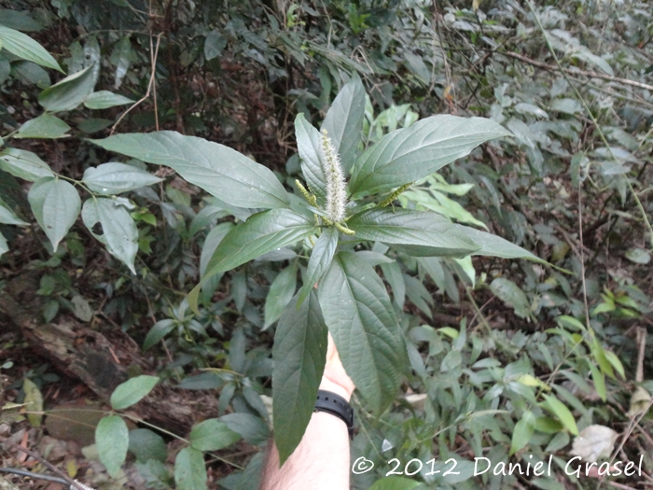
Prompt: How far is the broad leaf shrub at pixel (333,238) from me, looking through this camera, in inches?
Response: approximately 14.6 in

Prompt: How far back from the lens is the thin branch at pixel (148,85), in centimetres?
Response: approximately 72.2 cm

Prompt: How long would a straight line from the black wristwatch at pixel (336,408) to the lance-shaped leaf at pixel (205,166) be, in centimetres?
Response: approximately 32.1 cm

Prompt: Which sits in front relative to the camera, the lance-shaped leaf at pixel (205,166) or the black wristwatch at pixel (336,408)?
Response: the lance-shaped leaf

